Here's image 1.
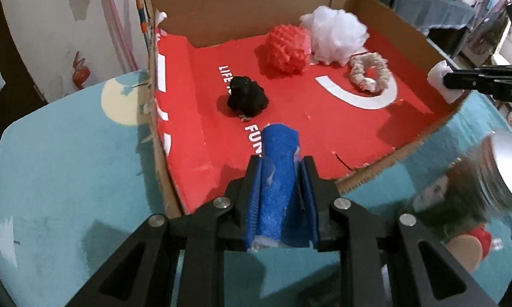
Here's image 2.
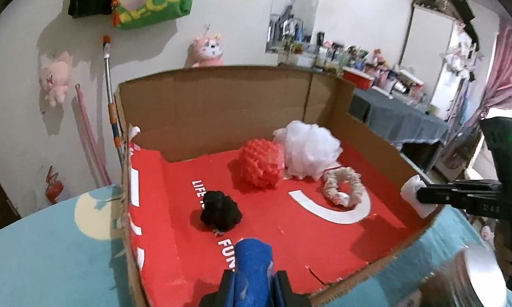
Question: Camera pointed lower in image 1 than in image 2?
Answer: yes

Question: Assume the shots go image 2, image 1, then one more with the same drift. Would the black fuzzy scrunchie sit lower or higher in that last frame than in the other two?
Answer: higher

